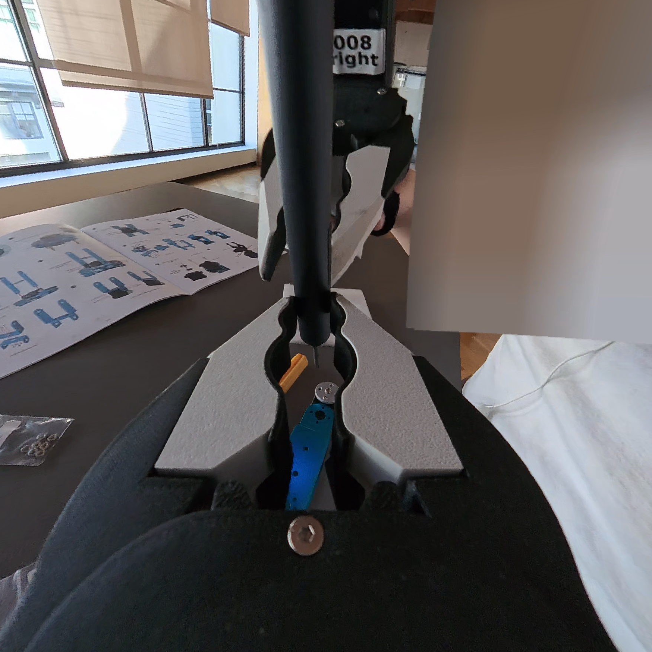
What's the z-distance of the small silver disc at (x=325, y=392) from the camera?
Around 0.233 m.

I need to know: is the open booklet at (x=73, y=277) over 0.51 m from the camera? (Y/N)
N.

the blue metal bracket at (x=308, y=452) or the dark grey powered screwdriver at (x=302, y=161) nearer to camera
The dark grey powered screwdriver.

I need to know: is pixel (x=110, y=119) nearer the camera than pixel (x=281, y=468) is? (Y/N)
N.

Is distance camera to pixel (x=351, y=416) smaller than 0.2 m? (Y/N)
Y.

